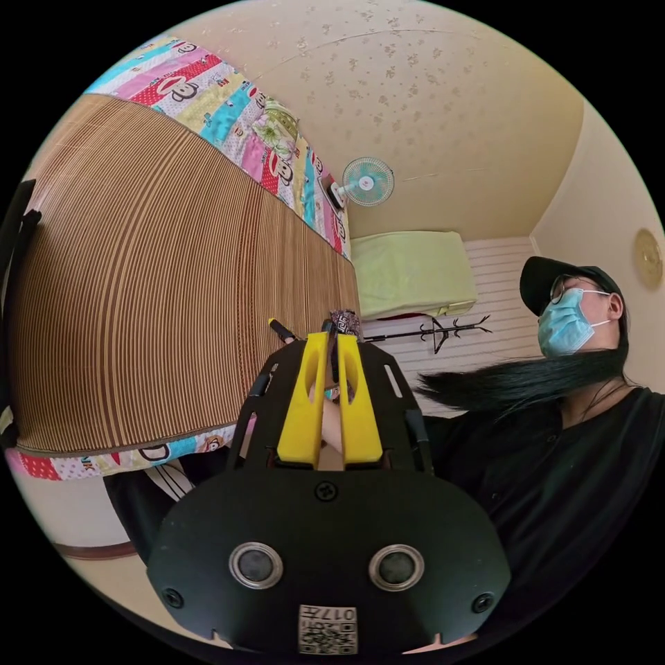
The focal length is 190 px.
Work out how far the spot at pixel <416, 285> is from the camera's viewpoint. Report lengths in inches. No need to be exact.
Around 89 inches.
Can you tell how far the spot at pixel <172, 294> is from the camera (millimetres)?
Around 348 millimetres.
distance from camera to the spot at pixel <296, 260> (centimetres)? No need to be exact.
Around 82 centimetres.
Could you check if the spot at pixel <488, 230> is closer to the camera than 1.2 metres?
No.
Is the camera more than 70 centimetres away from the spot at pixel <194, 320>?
No.
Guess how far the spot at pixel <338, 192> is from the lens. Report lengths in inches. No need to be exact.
Around 53 inches.
